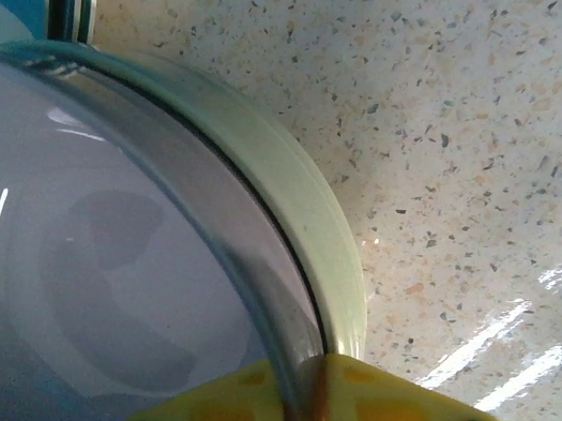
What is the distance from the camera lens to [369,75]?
0.455 feet

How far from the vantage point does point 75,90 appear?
0.227ft

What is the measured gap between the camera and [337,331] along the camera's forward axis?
0.095 metres

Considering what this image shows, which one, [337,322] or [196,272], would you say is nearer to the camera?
[337,322]

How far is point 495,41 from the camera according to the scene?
12.1cm

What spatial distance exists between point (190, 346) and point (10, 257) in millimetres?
66

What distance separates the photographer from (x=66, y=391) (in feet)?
0.498

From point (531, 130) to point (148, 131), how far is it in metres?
0.113

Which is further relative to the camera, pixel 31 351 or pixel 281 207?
pixel 31 351

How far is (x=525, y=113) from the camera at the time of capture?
124mm

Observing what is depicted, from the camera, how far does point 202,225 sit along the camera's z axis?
0.066 metres

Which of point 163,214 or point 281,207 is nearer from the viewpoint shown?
point 281,207

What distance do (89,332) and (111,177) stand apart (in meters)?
0.060

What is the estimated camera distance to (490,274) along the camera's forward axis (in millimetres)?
142

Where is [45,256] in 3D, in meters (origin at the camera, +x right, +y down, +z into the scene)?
(-0.078, 0.015, 0.141)

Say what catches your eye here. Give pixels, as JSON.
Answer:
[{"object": "pale green bowl", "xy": [314, 219]}]

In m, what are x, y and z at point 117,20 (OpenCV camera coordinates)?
(-0.065, -0.075, 0.170)

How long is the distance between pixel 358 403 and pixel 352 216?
3.72 inches
